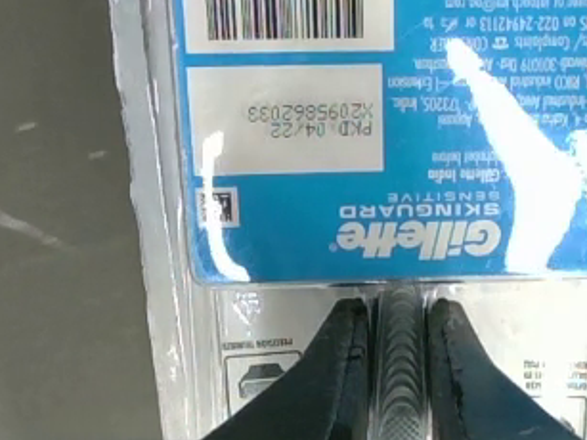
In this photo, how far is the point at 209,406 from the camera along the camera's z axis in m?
0.147

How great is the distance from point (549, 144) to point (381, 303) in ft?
0.130

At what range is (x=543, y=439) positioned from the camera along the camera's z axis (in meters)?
0.077

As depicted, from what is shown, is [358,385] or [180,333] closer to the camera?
[358,385]

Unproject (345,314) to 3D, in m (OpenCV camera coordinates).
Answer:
(0.009, 0.017, 0.134)

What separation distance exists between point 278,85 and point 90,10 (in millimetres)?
131

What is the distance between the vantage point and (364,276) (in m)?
0.128

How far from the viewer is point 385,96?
120 millimetres

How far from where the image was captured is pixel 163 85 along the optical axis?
125 mm

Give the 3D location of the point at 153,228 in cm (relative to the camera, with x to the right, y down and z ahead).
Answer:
(-2.4, 0.1, 13.4)

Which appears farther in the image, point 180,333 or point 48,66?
point 48,66

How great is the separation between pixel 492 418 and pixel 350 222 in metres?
0.049

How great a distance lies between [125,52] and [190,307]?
0.045 m

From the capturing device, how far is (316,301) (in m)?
0.132

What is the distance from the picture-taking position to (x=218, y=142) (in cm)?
12.5

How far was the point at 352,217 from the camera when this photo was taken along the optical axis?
12.6 cm

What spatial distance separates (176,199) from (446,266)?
4.7 cm

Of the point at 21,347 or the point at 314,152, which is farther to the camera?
the point at 21,347

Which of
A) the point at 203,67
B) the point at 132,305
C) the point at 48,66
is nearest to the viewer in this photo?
the point at 203,67

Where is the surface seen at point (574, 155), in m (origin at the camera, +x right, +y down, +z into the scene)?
(0.047, -0.011, 0.121)

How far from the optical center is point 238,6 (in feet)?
0.390

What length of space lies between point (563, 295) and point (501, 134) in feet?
0.112

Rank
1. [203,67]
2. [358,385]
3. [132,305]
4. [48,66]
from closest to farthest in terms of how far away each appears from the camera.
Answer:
[358,385] < [203,67] < [48,66] < [132,305]
